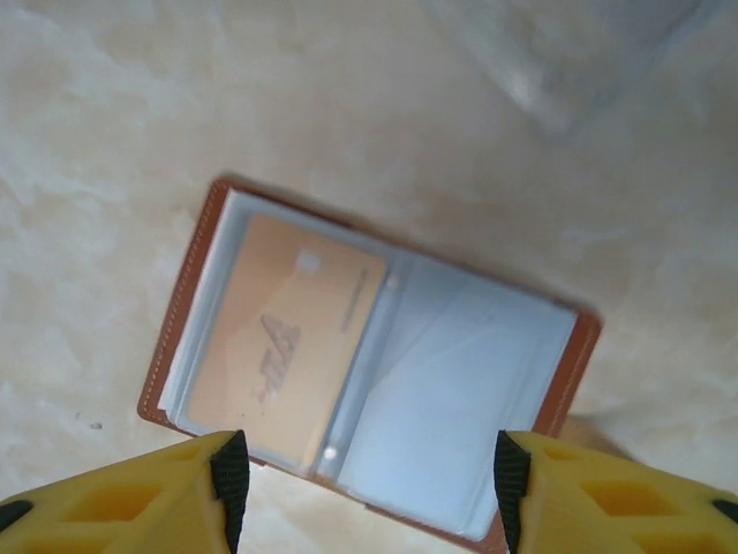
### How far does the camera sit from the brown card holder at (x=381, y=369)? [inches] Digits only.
6.8

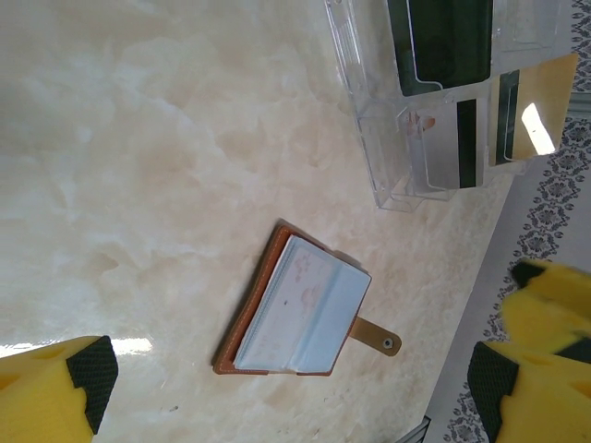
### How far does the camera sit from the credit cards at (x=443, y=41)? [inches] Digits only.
8.8

